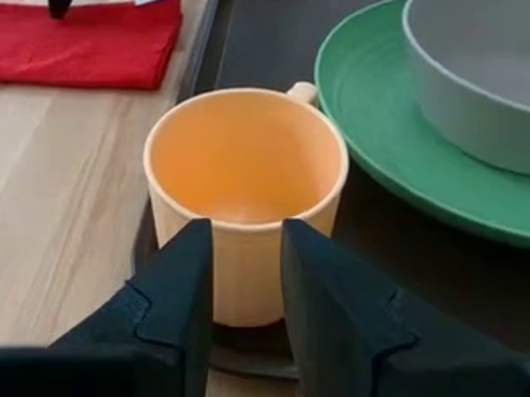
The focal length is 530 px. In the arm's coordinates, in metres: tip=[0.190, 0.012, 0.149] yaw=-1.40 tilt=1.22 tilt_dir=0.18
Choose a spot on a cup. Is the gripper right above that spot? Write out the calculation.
Cup: at (246, 160)
Where the gripper would land: below the picture
Gap right in the picture: about 0.007 m
Gap up in the picture: about 0.137 m
Picture right, in the arm's axes = (cos(yaw), sin(yaw)) = (cos(-1.40), sin(-1.40)) = (0.170, -0.985)
Picture up, in the arm's axes = (-sin(yaw), cos(yaw)) = (0.985, 0.170)
Move = gap right * picture right + gap up * picture up = 0.007 * (0.170, -0.985) + 0.137 * (0.985, 0.170) = (0.136, 0.016) m
Goal = tip + move = (0.190, 0.012) + (0.136, 0.016) = (0.326, 0.028) m
Distance to move = sqrt(0.136^2 + 0.016^2) = 0.137 m
Lined up (within 0.02 m)? 0.137 >= 0.02, so no
